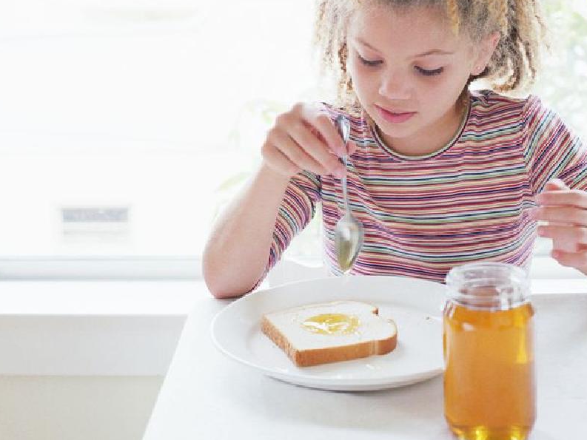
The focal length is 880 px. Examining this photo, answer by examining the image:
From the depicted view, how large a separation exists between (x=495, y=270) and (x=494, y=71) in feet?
2.23

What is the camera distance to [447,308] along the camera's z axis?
72 centimetres

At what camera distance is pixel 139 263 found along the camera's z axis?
1858 mm

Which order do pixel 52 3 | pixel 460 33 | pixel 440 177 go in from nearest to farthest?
pixel 460 33 → pixel 440 177 → pixel 52 3

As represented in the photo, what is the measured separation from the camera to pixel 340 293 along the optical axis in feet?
3.57

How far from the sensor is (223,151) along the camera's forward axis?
73.8 inches

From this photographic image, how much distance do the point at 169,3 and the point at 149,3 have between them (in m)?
0.04

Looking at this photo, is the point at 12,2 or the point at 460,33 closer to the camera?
the point at 460,33

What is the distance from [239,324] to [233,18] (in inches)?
39.3

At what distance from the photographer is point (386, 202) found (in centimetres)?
133

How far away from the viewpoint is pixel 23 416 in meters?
1.69

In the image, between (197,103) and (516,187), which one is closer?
(516,187)

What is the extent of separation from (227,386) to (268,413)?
7 centimetres

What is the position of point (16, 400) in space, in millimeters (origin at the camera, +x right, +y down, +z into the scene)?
(-526, 343, 1681)

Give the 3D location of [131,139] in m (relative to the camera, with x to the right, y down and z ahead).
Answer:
(-0.34, -0.17, 1.87)

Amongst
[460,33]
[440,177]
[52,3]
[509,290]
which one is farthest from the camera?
[52,3]

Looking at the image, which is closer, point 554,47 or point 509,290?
point 509,290

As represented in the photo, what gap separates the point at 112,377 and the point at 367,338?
2.92 ft

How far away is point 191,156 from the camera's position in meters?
1.88

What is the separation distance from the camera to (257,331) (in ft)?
3.22

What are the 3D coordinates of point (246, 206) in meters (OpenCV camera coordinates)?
(-0.07, -0.02, 1.23)

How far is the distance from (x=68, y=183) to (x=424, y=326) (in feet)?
3.69

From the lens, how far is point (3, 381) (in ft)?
5.49
